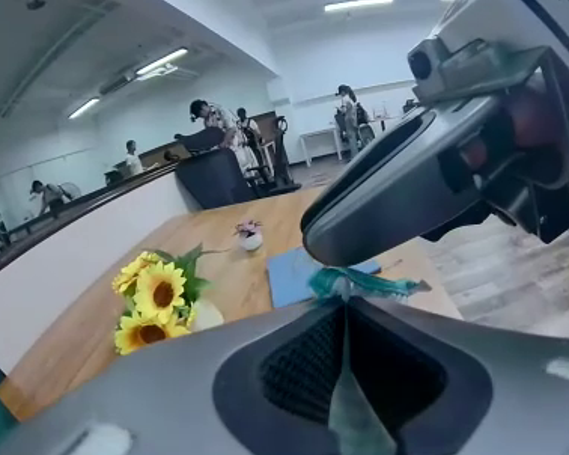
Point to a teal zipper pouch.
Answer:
(352,285)

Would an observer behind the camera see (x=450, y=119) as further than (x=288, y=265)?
No

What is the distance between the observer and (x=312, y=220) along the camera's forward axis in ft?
0.38

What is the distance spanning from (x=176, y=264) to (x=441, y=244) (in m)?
1.71

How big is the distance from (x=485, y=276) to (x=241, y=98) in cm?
514.6

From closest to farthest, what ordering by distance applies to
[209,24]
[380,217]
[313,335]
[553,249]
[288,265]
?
1. [313,335]
2. [380,217]
3. [288,265]
4. [553,249]
5. [209,24]

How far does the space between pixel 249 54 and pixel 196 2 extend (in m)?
1.36

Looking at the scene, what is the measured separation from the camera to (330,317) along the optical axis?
79 millimetres

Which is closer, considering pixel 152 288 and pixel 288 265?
pixel 152 288

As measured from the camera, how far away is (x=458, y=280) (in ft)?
3.67

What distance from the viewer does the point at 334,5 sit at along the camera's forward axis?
8.767 ft

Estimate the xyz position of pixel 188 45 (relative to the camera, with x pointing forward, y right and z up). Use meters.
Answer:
(3.443, -1.986, 3.197)

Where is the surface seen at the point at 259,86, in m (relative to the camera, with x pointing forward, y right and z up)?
(4.354, -0.660, 2.936)

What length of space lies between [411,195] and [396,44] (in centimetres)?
543.2

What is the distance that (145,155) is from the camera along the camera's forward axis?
490.6 cm

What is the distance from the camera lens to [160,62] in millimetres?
3565

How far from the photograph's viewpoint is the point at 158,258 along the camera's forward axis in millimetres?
367

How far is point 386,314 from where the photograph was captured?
0.07 metres
